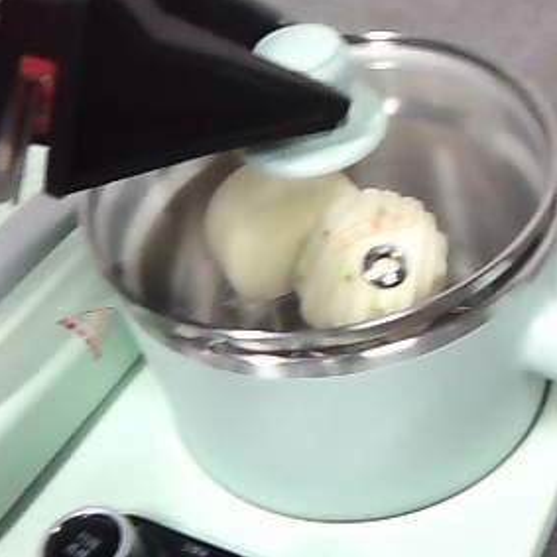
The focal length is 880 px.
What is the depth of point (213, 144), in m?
0.257
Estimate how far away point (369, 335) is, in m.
0.254
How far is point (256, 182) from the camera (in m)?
0.325
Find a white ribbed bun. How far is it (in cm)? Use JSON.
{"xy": [374, 254], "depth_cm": 30.3}
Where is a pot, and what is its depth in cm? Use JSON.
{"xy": [371, 420], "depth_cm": 27.7}
